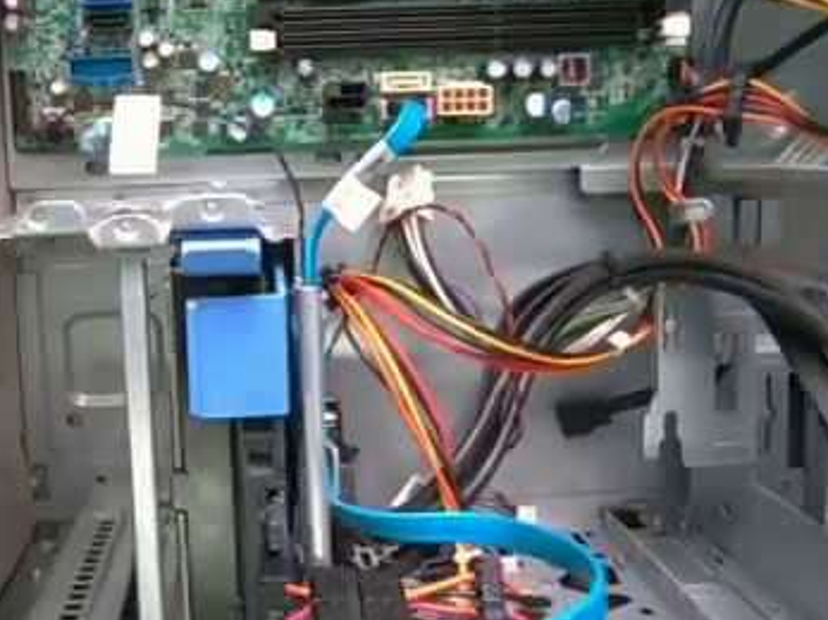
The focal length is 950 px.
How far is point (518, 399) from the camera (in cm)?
30.5
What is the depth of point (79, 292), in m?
0.352
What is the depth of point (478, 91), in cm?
32.8
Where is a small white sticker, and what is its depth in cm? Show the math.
Pixel: (137, 113)
Opposite edges: (132, 174), (138, 95)
Apparent span = √((138 − 132)² + (174 − 95)²) = 79 px
Actual span ≈ 2.4 cm
Distance = focal length × actual span ÷ apparent span = 950 × 2.4 ÷ 79 = 28.9 cm
